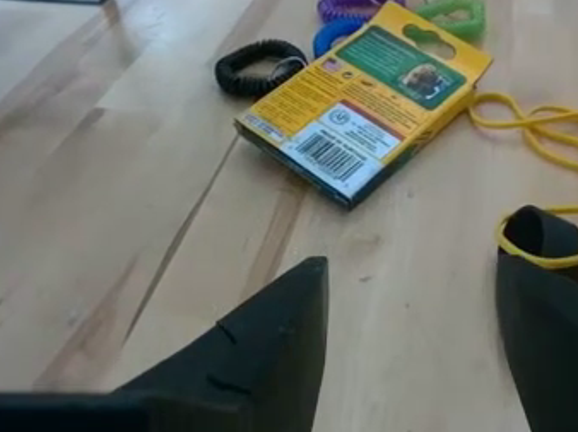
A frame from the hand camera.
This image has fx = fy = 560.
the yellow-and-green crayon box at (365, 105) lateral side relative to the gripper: Left.
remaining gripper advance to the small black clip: 7.9 centimetres.
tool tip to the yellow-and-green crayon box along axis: 16.4 centimetres.
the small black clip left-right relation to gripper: Right.
